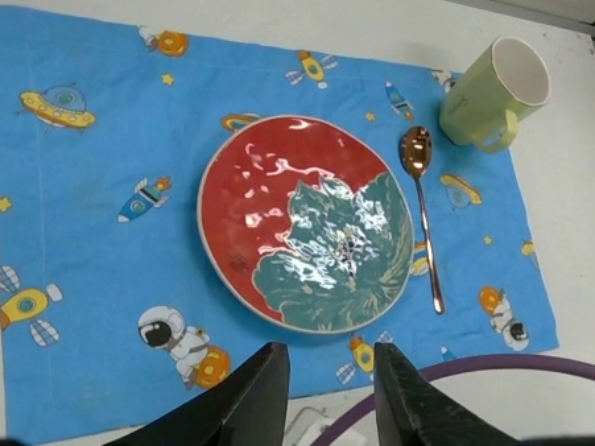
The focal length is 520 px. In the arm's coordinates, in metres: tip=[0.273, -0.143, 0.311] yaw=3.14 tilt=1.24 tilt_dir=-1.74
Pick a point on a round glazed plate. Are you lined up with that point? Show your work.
Round glazed plate: at (305, 221)
Spot straight below the gripper: (177, 423)
Gap right in the image ≈ 0.099 m
Gap up in the image ≈ 0.189 m
Image right, in the arm's axes = (cos(yaw), sin(yaw)) = (cos(3.14), sin(3.14)) = (-1.000, 0.002)
Image up, in the arm's axes = (-sin(yaw), cos(yaw)) = (-0.002, -1.000)
Move = gap right × image right + gap up × image up = 0.099 × (-1.000, 0.002) + 0.189 × (-0.002, -1.000) = (-0.099, -0.189) m
Goal = tip + move = (0.273, -0.143) + (-0.099, -0.189) = (0.174, -0.332) m
Distance to move = √((-0.099)² + (-0.189)²) = 0.213 m
Lined up (within 0.02 m)? 0.213 ≥ 0.02, so no
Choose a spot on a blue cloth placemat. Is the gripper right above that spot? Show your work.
Blue cloth placemat: at (114, 115)
Spot straight below the gripper: (177, 423)
Gap right in the image ≈ -0.078 m
Gap up in the image ≈ 0.257 m
Image right, in the arm's axes = (cos(yaw), sin(yaw)) = (cos(3.14), sin(3.14)) = (-1.000, 0.002)
Image up, in the arm's axes = (-sin(yaw), cos(yaw)) = (-0.002, -1.000)
Move = gap right × image right + gap up × image up = -0.078 × (-1.000, 0.002) + 0.257 × (-0.002, -1.000) = (0.077, -0.257) m
Goal = tip + move = (0.273, -0.143) + (0.077, -0.257) = (0.350, -0.400) m
Distance to move = √(0.077² + (-0.257)²) = 0.268 m
Lined up (within 0.02 m)? 0.268 ≥ 0.02, so no
